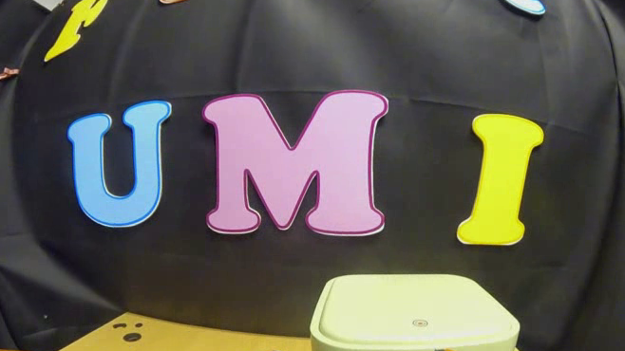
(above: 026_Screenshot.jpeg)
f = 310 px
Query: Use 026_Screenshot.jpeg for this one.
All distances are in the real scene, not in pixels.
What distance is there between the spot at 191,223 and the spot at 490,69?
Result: Roughly 74.0 cm
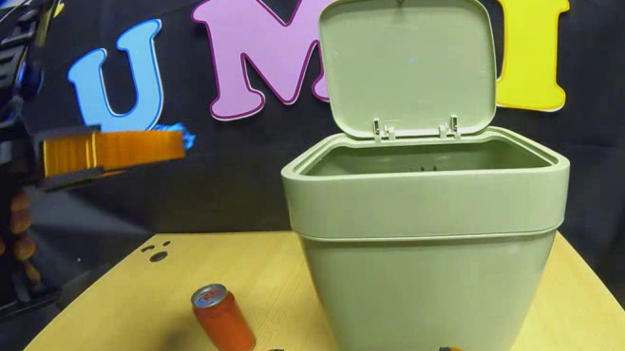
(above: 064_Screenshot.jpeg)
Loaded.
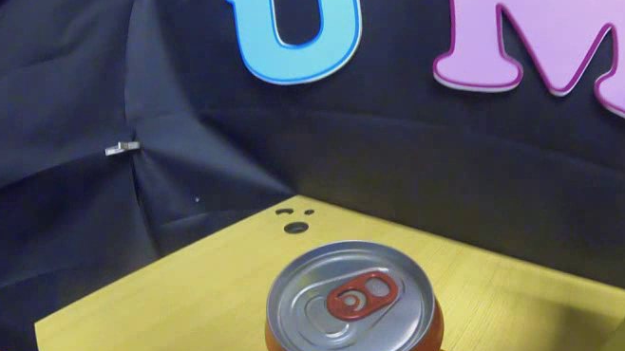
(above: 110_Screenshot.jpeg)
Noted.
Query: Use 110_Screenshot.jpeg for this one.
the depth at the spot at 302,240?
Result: Roughly 64.6 cm
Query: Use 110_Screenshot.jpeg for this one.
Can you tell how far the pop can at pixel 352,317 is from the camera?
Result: Roughly 8.6 cm
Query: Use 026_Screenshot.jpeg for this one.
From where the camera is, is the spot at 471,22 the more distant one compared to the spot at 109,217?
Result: No
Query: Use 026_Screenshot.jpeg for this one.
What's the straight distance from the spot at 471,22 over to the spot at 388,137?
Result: Roughly 37.2 cm
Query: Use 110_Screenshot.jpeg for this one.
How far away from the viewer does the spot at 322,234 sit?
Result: Roughly 65.8 cm
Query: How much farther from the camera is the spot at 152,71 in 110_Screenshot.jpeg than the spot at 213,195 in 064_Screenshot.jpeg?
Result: 24.9 cm
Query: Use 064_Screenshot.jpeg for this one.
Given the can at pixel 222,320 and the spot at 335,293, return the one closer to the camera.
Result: The spot at 335,293
